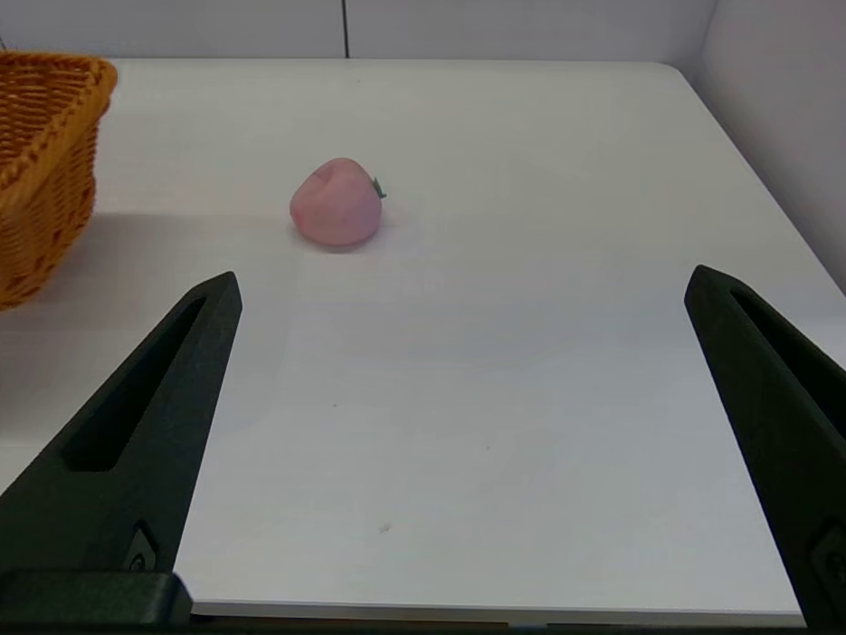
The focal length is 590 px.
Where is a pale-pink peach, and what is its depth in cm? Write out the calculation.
Location: (337, 206)
Edge pixels: (307, 238), (369, 176)
Span in pixels = √((369 − 307)² + (238 − 176)²) = 88 px
Physical span ≈ 6.2 cm
Distance = focal length × physical span ÷ span in pixels = 590 × 6.2 ÷ 88 = 41.6 cm
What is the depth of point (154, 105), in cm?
59.9
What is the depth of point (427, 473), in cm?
28.2
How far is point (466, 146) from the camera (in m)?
0.526
